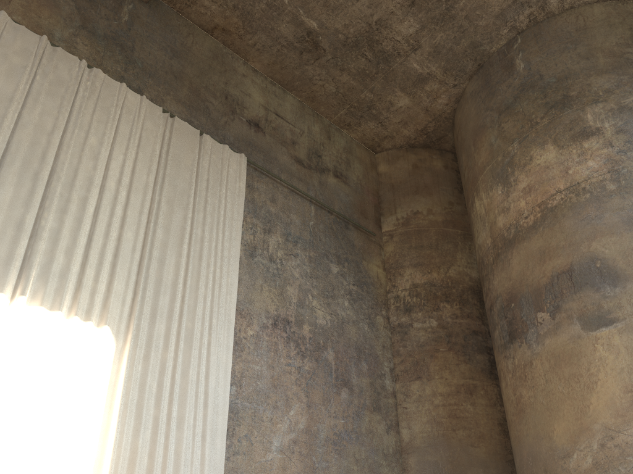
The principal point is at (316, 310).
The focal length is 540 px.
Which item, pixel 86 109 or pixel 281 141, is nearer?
pixel 86 109

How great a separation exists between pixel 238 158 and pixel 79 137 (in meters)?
2.95

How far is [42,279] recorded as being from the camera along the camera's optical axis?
6624 millimetres

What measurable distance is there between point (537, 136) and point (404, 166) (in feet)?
13.4

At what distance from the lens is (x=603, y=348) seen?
775 cm

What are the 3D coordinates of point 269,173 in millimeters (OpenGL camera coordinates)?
(-904, 2662, -10522)

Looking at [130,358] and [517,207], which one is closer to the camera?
[130,358]

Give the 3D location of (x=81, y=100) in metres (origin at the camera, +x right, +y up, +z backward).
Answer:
(-3.46, 3.10, -8.02)

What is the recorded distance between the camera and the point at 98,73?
841 cm

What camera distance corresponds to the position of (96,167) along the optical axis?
7730mm

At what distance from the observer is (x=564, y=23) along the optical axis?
34.7 ft

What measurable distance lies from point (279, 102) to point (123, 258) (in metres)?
6.12

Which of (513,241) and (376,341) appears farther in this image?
(376,341)

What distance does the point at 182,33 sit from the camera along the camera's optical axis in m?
10.5

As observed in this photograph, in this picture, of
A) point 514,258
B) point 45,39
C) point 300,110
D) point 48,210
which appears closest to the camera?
point 48,210

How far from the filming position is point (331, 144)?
1269cm

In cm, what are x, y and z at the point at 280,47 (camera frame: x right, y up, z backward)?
(-74, 550, -1133)

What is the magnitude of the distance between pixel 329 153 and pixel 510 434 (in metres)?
7.19

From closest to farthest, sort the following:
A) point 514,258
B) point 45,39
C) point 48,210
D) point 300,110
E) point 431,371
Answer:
1. point 48,210
2. point 45,39
3. point 514,258
4. point 431,371
5. point 300,110

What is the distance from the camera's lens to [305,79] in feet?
39.4

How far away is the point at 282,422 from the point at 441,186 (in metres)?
7.59

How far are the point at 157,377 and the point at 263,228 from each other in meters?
3.82

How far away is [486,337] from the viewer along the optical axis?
446 inches
